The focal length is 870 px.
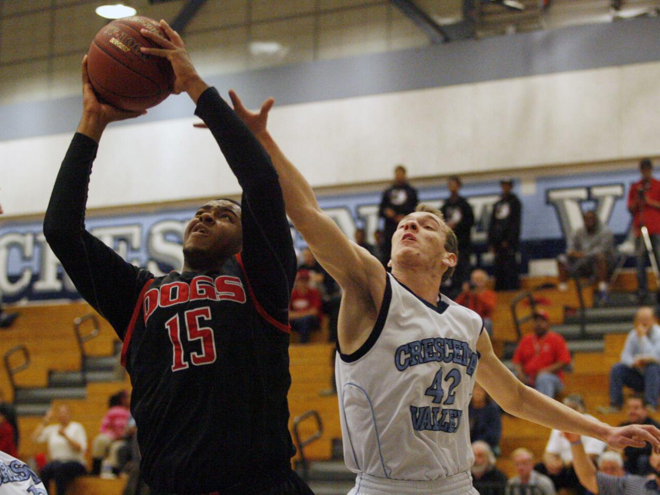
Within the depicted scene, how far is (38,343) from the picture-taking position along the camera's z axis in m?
16.5

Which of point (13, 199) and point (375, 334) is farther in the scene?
point (13, 199)

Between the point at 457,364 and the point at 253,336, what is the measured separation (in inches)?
44.1

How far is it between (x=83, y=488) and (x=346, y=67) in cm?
937

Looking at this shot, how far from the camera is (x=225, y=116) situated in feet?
10.0

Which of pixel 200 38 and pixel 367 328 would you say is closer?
pixel 367 328

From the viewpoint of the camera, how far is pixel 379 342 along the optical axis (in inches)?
150

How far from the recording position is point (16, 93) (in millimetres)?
19463

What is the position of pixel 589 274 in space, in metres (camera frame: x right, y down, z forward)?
(4.05, 0.42, 13.50)

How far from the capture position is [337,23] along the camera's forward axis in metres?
17.0

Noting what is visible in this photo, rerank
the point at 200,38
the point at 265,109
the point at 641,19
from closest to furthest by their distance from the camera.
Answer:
the point at 265,109
the point at 641,19
the point at 200,38

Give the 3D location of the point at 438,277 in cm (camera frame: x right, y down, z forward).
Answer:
(53, 15, 424)

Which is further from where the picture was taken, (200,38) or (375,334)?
(200,38)

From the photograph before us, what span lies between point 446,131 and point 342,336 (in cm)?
1242

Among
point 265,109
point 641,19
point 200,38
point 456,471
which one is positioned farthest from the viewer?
point 200,38

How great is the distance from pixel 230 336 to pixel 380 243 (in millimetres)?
11109

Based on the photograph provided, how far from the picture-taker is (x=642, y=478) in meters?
7.53

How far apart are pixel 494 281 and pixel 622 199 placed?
8.61ft

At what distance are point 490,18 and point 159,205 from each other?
7.65 m

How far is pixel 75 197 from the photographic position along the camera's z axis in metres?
3.28

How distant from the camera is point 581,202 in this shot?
14.9 metres

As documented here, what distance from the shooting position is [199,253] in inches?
134

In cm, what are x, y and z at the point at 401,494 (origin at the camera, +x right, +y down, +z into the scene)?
(31, 107, 375)
